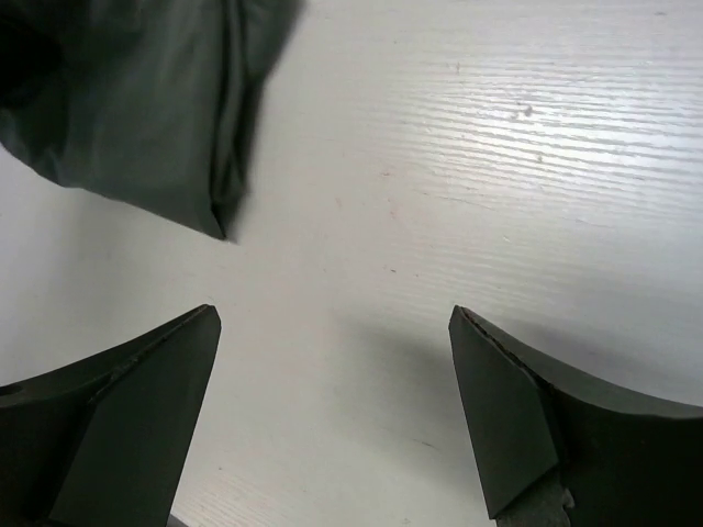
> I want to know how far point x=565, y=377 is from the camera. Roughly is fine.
Close to 9 cm.
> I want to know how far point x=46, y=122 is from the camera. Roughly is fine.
Close to 31 cm.
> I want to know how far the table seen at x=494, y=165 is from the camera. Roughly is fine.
Close to 20 cm.
